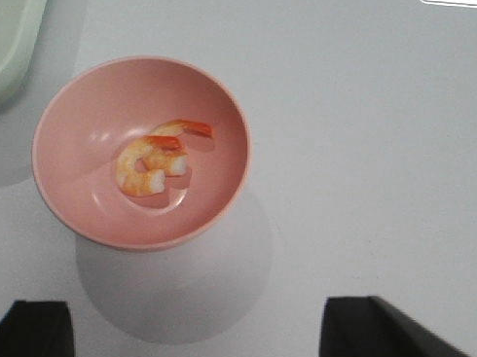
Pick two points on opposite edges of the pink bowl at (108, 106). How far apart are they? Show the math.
Physical size ≈ 13.2 cm
Edge pixels: (32, 153), (249, 153)
Apparent size = 249 − 32 = 217 px
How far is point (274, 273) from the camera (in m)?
0.32
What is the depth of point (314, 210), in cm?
33.9
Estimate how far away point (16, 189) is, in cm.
34.8
